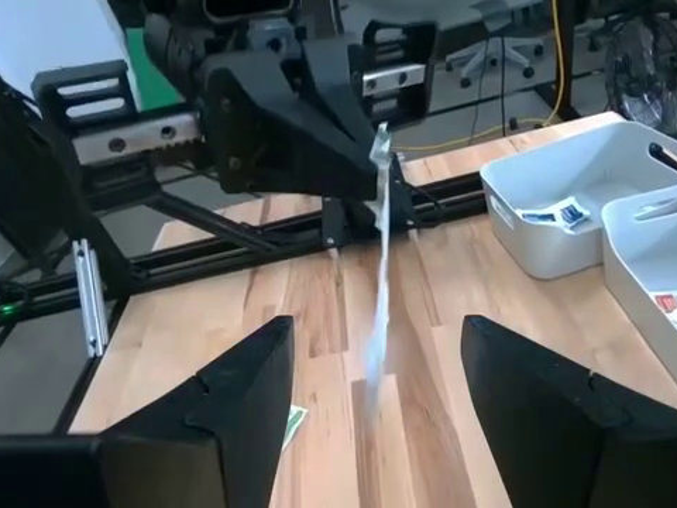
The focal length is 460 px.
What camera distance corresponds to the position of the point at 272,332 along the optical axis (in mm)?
94

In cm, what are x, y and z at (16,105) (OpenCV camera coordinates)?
(-35.7, -16.5, 50.2)

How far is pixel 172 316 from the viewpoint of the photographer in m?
0.60

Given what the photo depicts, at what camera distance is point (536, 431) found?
0.240 feet

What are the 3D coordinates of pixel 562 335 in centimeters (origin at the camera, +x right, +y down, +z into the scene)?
(21.1, 7.6, 42.8)

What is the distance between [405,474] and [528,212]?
35.0cm

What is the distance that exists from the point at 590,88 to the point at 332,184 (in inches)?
107.35

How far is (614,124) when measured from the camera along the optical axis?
53.6cm

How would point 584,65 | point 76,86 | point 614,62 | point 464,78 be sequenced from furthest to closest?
point 464,78, point 584,65, point 614,62, point 76,86

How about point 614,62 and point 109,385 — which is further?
point 614,62

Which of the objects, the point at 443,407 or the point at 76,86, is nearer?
the point at 76,86

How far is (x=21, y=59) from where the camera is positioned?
8.853ft

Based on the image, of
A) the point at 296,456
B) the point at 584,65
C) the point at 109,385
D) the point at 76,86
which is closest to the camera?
the point at 76,86

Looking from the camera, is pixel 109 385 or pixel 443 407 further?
pixel 109 385

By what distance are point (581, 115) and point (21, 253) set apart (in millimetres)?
3152

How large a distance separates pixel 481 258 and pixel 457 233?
2.36 inches

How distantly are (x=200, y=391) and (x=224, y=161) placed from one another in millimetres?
140

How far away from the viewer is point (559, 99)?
235.5 cm

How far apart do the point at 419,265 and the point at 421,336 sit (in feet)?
0.36

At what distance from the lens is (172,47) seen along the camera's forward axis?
21.7 centimetres

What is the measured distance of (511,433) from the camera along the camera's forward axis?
0.268ft

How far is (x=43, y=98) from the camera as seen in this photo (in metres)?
0.16

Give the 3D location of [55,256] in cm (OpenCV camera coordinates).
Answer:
(-167.5, 1.2, 269.8)
